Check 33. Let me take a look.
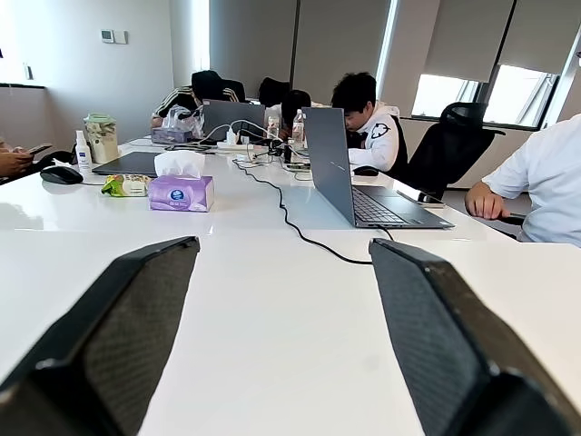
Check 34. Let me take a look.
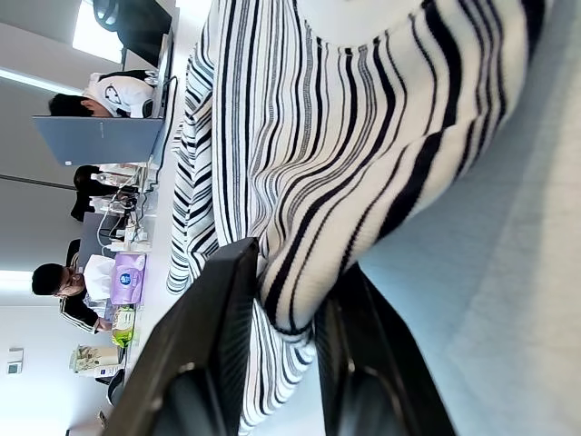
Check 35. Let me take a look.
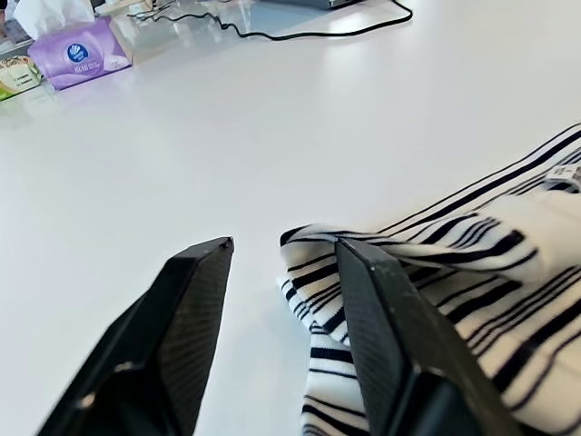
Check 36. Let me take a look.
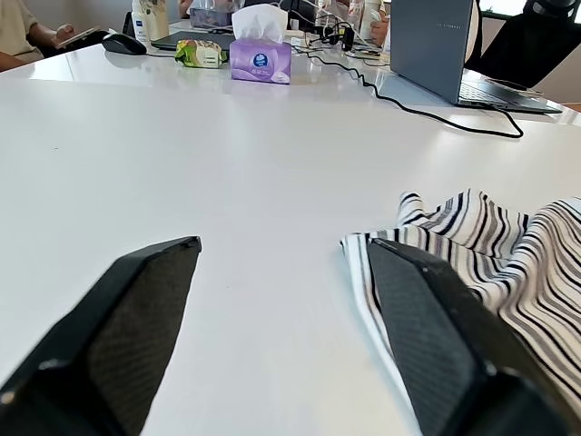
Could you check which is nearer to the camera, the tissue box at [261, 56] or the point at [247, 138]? point at [247, 138]
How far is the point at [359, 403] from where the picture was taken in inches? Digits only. 5.1
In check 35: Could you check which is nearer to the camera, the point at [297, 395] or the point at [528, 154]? point at [297, 395]
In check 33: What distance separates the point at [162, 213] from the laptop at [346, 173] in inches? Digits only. 16.0
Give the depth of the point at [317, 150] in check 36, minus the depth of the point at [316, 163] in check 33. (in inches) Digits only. -18.7
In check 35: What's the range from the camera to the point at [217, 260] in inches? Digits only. 3.4
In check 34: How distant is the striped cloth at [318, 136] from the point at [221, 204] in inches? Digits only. 4.7
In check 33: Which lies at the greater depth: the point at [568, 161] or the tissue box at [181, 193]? point at [568, 161]
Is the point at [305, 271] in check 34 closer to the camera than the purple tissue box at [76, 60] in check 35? yep
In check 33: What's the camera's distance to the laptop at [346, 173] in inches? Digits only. 22.8
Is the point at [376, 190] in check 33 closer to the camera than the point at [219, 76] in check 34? nope
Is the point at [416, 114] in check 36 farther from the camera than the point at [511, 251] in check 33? nope
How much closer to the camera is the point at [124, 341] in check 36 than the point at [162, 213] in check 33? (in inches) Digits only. 21.2
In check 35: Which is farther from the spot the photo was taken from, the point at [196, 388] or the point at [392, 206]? point at [392, 206]
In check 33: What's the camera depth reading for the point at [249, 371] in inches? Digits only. 10.4
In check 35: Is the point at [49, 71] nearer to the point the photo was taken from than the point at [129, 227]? nope
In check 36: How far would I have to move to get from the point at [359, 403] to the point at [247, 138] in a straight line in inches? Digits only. 12.0
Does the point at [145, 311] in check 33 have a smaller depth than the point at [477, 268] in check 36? yep
